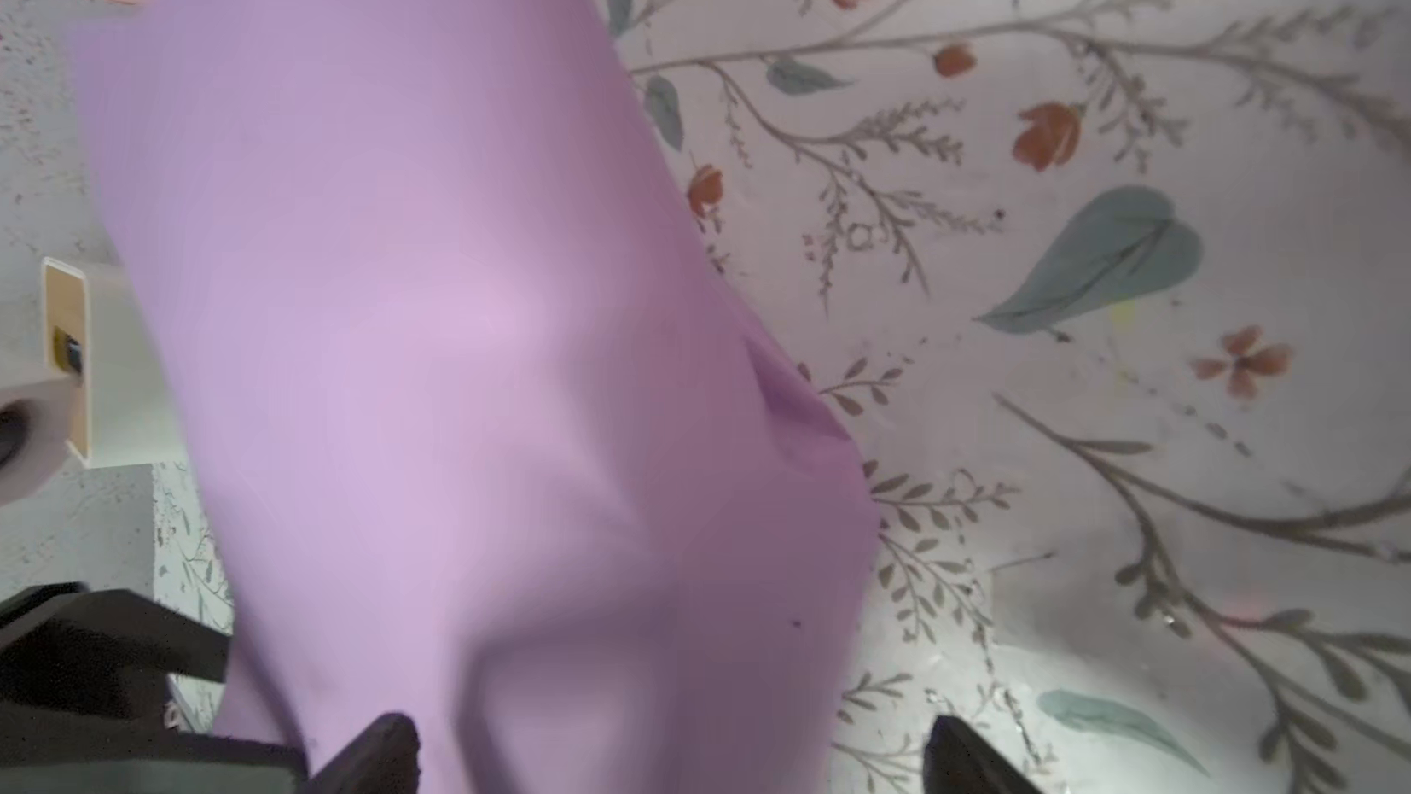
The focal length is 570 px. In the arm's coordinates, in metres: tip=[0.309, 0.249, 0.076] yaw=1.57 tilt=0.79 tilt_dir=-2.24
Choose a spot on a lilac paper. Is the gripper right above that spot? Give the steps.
Lilac paper: at (304, 103)
Going straight down, the gripper lands at: (817, 639)
Offset right in the image: about -0.020 m
Offset up in the image: about 0.087 m
Image right, in the arm's axes = (cos(yaw), sin(yaw)) = (cos(1.57), sin(1.57)) = (0.001, 1.000)
Image up, in the arm's axes = (-sin(yaw), cos(yaw)) = (-1.000, 0.001)
Move = offset right * image right + offset up * image up = -0.020 * (0.001, 1.000) + 0.087 * (-1.000, 0.001) = (-0.087, -0.020) m
New position = tip + move = (0.309, 0.249) + (-0.087, -0.020) = (0.222, 0.229) m
Distance to move = sqrt((-0.087)^2 + (-0.020)^2) = 0.089 m
Lined up (within 0.02 m)? 0.089 >= 0.02, so no
